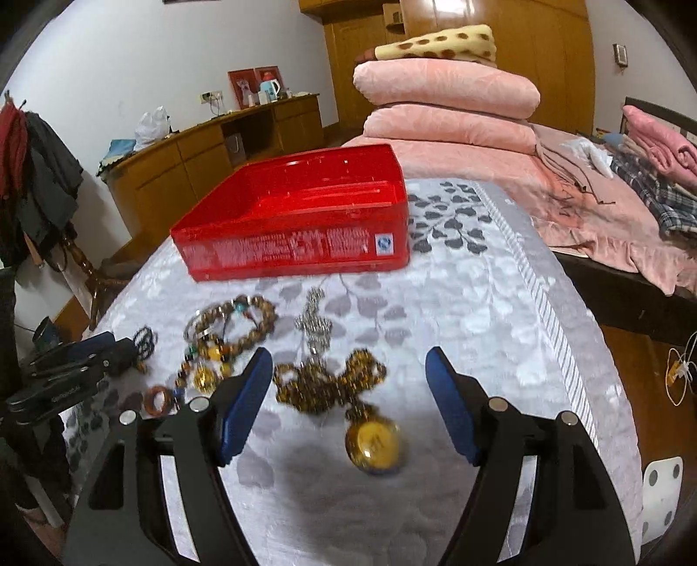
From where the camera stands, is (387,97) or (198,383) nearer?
(198,383)

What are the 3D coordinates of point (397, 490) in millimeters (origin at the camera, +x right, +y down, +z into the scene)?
(26, 109, 110)

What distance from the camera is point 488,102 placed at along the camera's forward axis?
0.612 m

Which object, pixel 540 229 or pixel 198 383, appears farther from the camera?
pixel 540 229

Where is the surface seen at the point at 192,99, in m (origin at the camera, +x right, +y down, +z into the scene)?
(-1.282, -1.512, 1.496)

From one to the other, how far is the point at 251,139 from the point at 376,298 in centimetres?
228.2

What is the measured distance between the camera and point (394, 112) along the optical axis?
774mm

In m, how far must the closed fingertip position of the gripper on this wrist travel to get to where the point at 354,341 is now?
0.062

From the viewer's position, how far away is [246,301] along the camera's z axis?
227 mm

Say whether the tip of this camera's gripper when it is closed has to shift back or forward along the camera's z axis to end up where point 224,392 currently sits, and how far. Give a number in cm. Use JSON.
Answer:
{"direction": "back", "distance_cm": 5.1}

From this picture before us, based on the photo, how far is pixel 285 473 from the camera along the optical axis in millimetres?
123

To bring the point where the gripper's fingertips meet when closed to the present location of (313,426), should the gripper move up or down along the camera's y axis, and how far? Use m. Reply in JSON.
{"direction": "down", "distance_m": 0.049}

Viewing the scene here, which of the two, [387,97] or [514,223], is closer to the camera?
[514,223]

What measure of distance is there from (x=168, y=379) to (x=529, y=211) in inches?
32.20

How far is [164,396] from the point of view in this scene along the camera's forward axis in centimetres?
15.8

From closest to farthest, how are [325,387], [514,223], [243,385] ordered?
[243,385]
[325,387]
[514,223]

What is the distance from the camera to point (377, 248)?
0.227 meters

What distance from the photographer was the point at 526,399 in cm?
13.3

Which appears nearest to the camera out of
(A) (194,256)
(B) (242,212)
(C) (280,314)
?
(C) (280,314)

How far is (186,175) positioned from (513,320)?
1.766 metres

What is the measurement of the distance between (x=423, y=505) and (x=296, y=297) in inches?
7.49

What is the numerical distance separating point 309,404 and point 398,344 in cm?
7.4

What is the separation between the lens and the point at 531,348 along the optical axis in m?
0.159

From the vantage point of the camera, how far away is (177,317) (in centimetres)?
23.4

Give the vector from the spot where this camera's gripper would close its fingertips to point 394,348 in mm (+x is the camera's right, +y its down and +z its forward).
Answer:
(29, 8, 52)

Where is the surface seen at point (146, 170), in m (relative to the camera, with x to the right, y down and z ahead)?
(-1.137, -0.643, 1.071)

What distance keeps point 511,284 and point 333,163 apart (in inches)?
12.26
